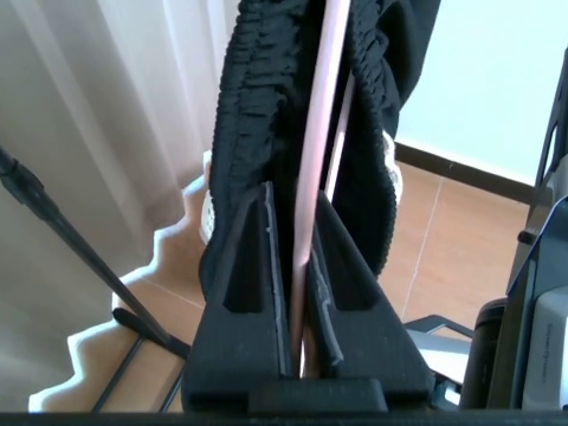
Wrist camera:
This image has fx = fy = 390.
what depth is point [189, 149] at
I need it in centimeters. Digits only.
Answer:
120.8
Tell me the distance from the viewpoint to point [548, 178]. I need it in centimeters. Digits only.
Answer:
37.9
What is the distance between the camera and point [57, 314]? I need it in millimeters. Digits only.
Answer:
949
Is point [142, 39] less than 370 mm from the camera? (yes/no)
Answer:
no
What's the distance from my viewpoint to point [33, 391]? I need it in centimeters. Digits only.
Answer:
93.6
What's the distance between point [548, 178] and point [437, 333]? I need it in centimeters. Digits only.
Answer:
76.7
